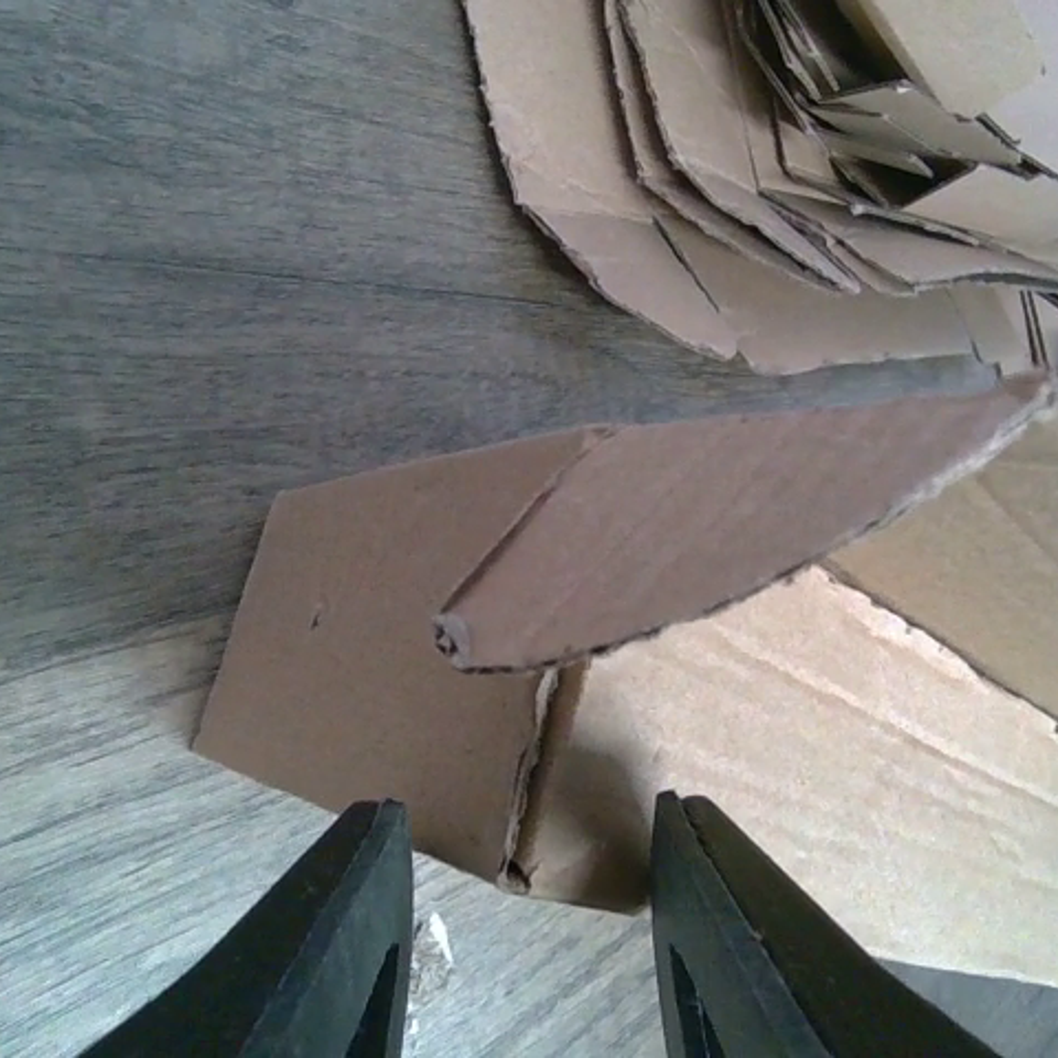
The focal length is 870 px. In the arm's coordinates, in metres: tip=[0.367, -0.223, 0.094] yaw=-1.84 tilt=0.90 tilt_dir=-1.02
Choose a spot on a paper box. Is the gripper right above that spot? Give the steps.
Paper box: at (902, 629)
Spot straight below the gripper: (532, 851)
Offset right in the picture ≈ 0.069 m
Offset up in the picture ≈ 0.026 m
Picture right, in the arm's axes = (cos(yaw), sin(yaw)) = (cos(-1.84), sin(-1.84)) = (-0.266, -0.964)
Picture up, in the arm's axes = (-sin(yaw), cos(yaw)) = (0.964, -0.266)
Move = offset right × picture right + offset up × picture up = 0.069 × (-0.266, -0.964) + 0.026 × (0.964, -0.266) = (0.007, -0.073) m
New position = tip + move = (0.367, -0.223) + (0.007, -0.073) = (0.374, -0.296) m
Distance to move = √(0.007² + (-0.073)²) = 0.073 m
Lined up (within 0.02 m)? 0.073 ≥ 0.02, so no
